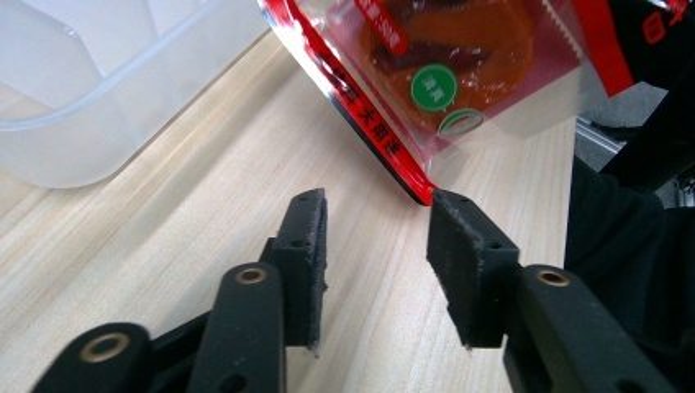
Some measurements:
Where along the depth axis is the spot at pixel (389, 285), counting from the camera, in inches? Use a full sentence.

Along the camera's viewing axis, the spot at pixel (389, 285) is 6 in out.

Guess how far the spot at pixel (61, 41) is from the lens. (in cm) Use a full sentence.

From the lens, the spot at pixel (61, 41) is about 11 cm away.

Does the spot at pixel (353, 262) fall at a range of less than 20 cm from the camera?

yes

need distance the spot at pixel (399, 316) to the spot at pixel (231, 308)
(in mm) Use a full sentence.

The segment joining the spot at pixel (399, 316) and the spot at pixel (231, 308) has a length of 102 mm.

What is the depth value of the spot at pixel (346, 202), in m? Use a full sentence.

In this image, the depth of the spot at pixel (346, 202) is roughly 0.17 m.

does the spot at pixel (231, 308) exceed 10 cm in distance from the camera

no

